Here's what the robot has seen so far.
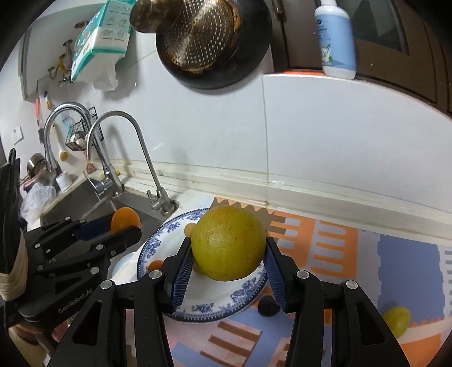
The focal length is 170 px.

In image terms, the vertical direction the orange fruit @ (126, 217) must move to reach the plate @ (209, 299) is down.
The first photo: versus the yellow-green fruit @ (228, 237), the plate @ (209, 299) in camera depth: farther
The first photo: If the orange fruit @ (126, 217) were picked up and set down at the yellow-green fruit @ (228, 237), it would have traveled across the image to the right.
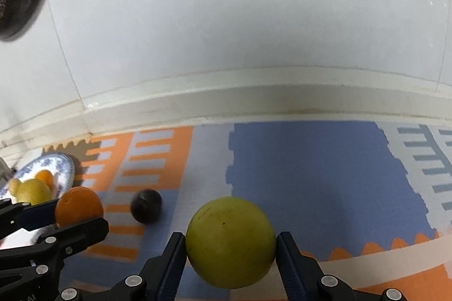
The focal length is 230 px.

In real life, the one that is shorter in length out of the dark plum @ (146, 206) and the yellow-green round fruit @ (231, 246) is the dark plum.
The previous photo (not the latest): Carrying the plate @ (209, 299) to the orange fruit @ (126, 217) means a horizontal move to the left in the frame.
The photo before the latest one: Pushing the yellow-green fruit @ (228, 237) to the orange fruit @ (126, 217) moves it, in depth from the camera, farther
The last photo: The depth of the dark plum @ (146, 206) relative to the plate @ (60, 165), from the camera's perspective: closer.
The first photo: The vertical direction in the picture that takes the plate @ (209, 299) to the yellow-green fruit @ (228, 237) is up.
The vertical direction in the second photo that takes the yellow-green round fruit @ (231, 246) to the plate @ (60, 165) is up.
